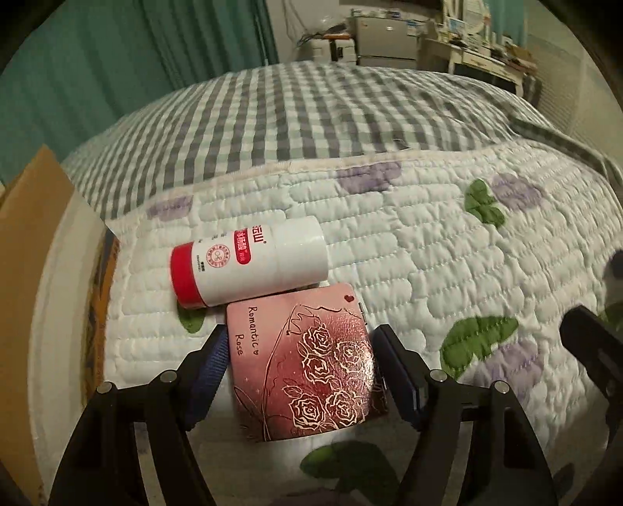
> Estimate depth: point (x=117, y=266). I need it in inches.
5.6
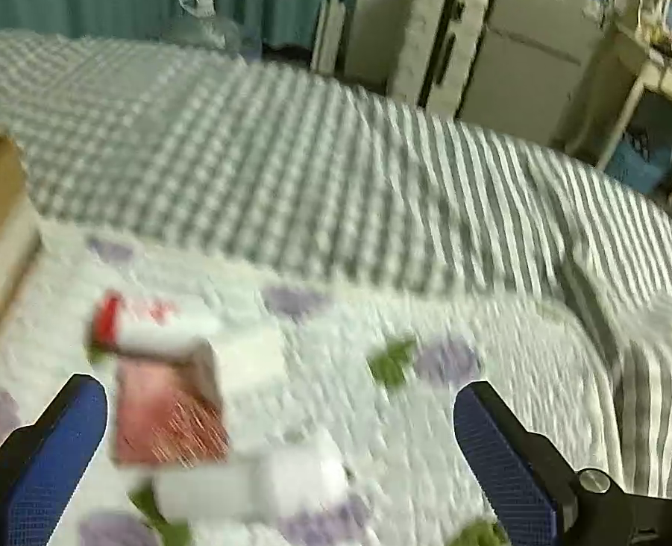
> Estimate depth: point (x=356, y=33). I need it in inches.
75.7
